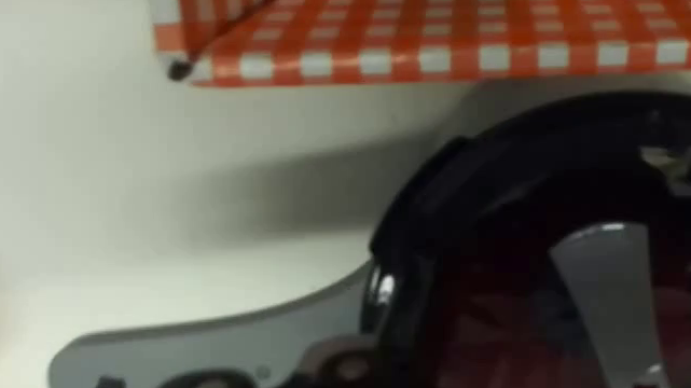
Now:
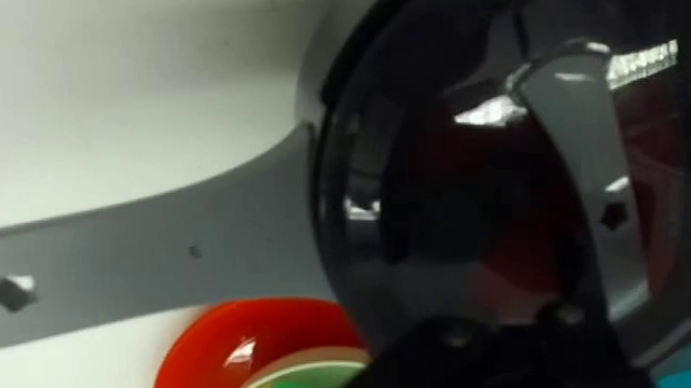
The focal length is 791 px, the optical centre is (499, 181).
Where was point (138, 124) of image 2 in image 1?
[254, 243]
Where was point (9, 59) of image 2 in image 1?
[131, 178]
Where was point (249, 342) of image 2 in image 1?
out of view
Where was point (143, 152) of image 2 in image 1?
[258, 271]
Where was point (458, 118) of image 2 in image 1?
moved
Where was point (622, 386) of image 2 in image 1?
on the gripper
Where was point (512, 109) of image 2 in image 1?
moved
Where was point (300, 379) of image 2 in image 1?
out of view
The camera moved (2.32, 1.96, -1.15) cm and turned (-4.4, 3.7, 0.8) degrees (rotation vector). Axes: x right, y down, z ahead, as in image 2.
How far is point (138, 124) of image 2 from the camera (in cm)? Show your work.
In image 1: (254, 243)
Lens distortion: small
Without the rotation = (254, 243) rotated by (4.4, -3.7, -0.8) degrees = (198, 187)
Disparity in y = 187 - 124 = 63 px
Pixels from centre = 187 - 181 = 6 px
Depth = (focal length * move down - pixels from centre * move ahead) / disparity = (791 * 1.96 - 6 * (-1.15)) / 63 = (1550.36 - (-6.9)) / 63 = 1557.26 / 63 = 24.7 cm
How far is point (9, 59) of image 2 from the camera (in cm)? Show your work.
In image 1: (131, 178)
Lens distortion: small
Without the rotation = (131, 178) rotated by (4.4, -3.7, -0.8) degrees = (65, 122)
Disparity in y = 122 - 59 = 63 px
Pixels from centre = 122 - 181 = -59 px
Depth = (focal length * move down - pixels from centre * move ahead) / disparity = (791 * 1.96 - (-59) * (-1.15)) / 63 = (1550.36 - 67.85) / 63 = 1482.51 / 63 = 23.5 cm
